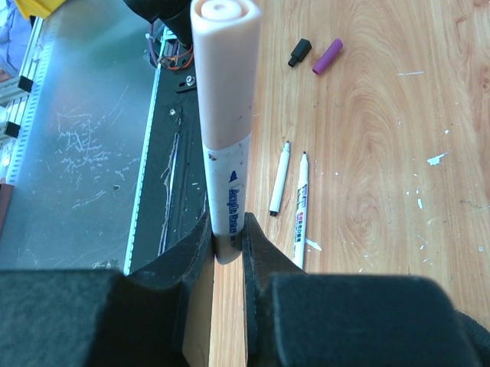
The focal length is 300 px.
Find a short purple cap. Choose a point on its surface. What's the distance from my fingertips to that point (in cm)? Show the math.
Where the fingertips would meet: pixel (229, 220), depth ≈ 14.9 cm
Short purple cap: pixel (332, 51), depth ≈ 32.8 cm
Ahead = object depth - fingertip depth = 32.8 - 14.9 = 17.9 cm
Right of the fingertips ≈ 10.6 cm
Down from the fingertips ≈ -16.4 cm
Total distance = √(ahead² + right² + down²) = √(17.9² + 10.6² + (-16.4)²) = 26.5 cm
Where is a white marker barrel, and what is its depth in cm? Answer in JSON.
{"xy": [225, 24], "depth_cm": 4.5}
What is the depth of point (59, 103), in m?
0.59
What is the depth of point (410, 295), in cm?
3.2
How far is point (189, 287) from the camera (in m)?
0.07
